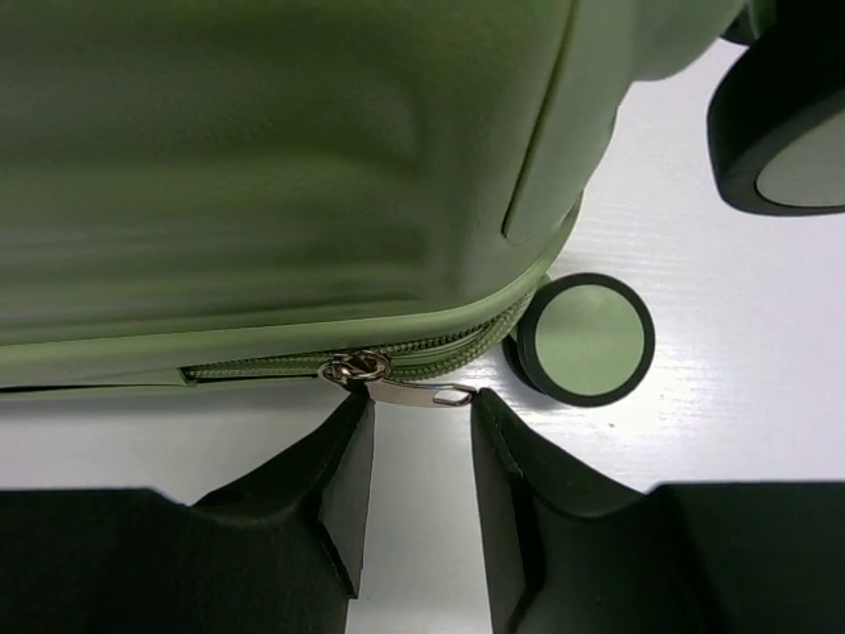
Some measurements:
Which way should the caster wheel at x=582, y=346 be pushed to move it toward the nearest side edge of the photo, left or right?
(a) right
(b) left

a

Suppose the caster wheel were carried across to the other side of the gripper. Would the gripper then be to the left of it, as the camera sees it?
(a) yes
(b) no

b

